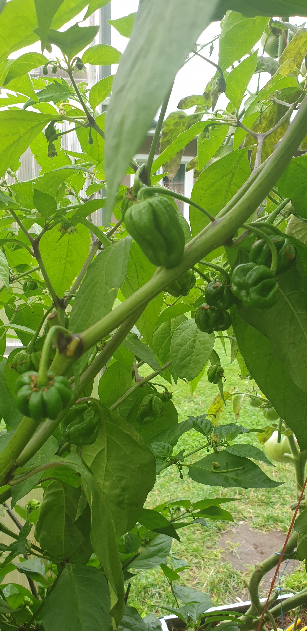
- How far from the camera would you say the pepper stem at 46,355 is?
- 33.4 centimeters
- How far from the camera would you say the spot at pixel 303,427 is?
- 45.6 centimeters
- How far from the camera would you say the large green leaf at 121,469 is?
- 50.5 centimeters
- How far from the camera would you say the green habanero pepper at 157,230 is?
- 33.9 centimeters
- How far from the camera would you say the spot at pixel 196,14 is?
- 22.4 centimeters
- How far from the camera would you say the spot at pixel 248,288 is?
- 40.8 centimeters
